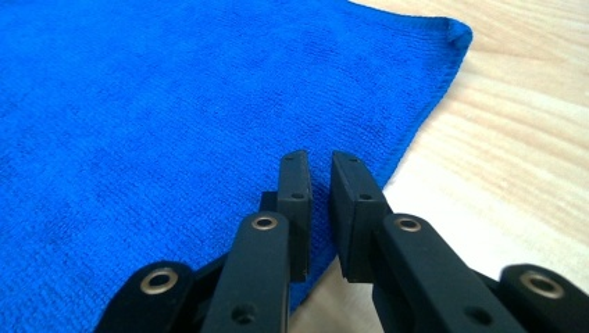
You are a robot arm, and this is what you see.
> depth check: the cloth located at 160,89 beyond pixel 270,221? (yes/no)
yes
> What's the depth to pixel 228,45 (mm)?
It's 164 millimeters away.
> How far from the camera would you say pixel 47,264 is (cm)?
Close to 9.6 centimeters.
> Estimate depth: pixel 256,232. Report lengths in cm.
Roughly 6.5 centimeters.
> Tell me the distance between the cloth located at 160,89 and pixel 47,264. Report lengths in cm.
Straight line: 8.9 centimeters.
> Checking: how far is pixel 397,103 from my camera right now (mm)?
126 millimeters or so.
